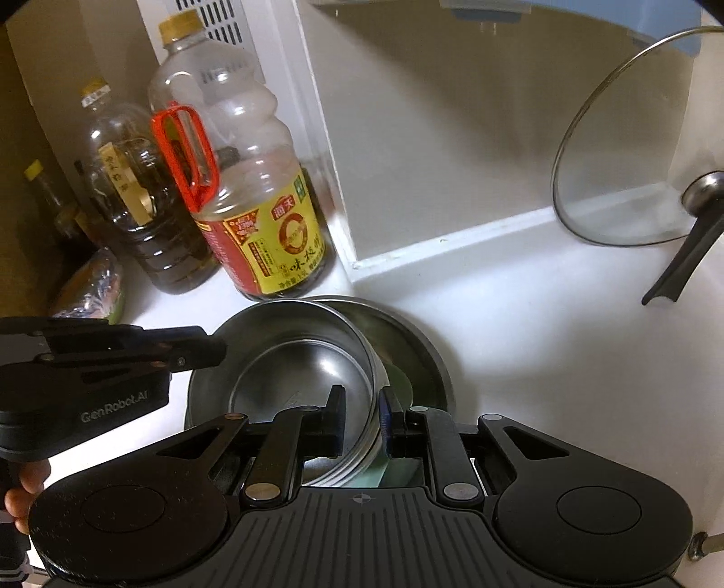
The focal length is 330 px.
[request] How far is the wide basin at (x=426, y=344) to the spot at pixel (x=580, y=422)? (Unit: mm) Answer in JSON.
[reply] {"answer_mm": 150}
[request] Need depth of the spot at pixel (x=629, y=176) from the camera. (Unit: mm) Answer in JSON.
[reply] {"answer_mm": 279}
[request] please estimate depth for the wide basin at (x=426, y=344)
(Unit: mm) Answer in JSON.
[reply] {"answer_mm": 255}
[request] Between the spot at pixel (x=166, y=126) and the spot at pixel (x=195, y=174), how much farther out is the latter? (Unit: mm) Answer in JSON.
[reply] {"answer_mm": 40}
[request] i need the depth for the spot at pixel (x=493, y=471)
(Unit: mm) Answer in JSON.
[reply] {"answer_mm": 72}
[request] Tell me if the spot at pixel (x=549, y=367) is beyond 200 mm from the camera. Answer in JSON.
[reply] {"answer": true}
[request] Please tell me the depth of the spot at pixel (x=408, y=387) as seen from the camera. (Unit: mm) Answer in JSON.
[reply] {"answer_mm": 251}
